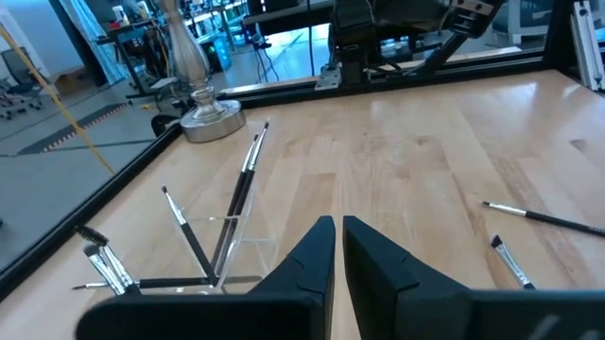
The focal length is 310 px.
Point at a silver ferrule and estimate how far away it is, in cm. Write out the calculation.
Position in the image: (503, 251)
Edge pixels: (499, 246), (525, 283)
Size in pixels = √((525 − 499)² + (283 − 246)²) = 45 px
Physical size ≈ 3.8 cm
Depth = focal length × physical size ÷ size in pixels = 310 × 3.8 ÷ 45 = 26.2 cm
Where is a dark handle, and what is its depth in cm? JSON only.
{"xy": [536, 216], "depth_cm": 29.5}
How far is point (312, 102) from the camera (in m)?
0.713
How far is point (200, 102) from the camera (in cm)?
62.6
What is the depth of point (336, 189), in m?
0.405
